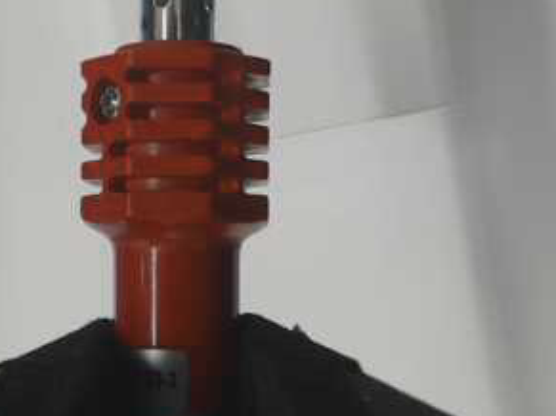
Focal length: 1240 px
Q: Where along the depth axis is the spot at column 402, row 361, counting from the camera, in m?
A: 0.258 m.
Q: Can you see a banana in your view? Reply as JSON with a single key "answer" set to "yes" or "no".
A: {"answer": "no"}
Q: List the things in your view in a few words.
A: red ribbed part, metal shaft, screw, black material, pale background
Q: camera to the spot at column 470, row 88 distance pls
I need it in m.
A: 0.251 m.
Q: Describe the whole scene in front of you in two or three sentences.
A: A red, ribbed cylindrical part stands upright, with a shiny metal shaft at its top and a small screw set in its side. Dark black material sits on both sides of its lower end. The background is a plain pale surface with soft grey shadows and a thin line across it.
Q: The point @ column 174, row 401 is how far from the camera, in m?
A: 0.152 m.
